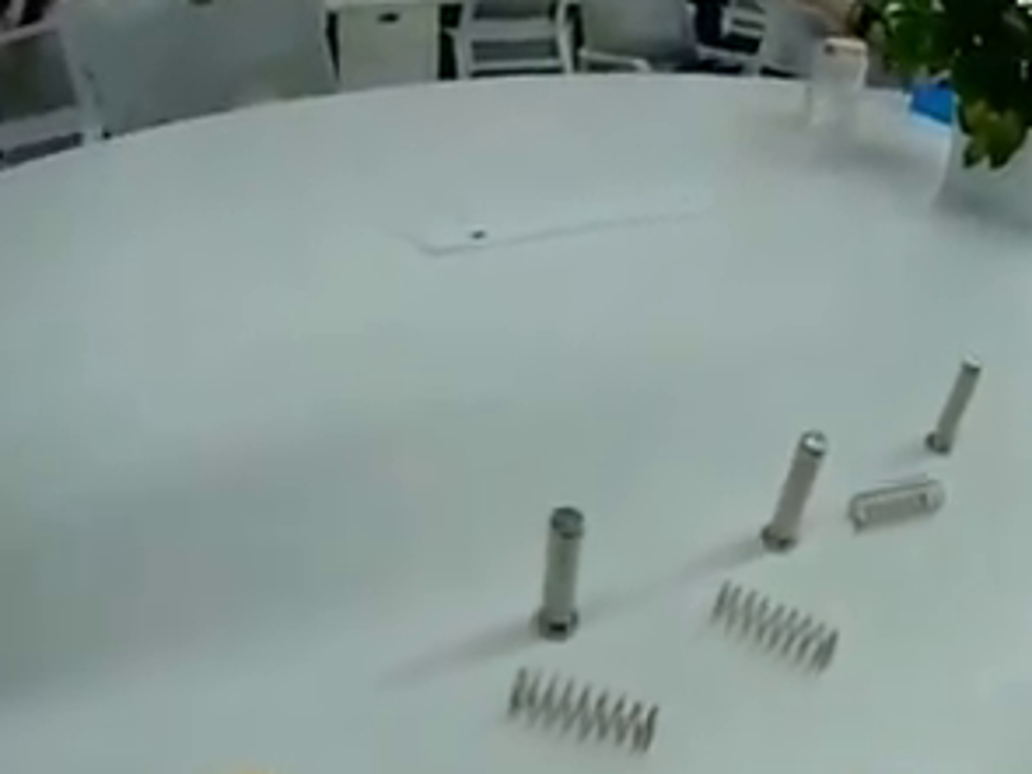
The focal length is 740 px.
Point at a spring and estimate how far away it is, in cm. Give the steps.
Position in the image: (557, 705)
Edge pixels: (511, 691), (656, 731)
Span in pixels = √((656 - 511)² + (731 - 691)²) = 150 px
Real span ≈ 5.4 cm
Depth = focal length · real span / span in pixels = 740 · 5.4 / 150 = 26.6 cm
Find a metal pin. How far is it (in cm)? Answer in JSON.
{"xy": [781, 534], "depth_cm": 32.1}
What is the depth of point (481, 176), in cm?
67.7
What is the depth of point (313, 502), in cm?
32.6
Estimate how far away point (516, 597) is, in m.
0.295
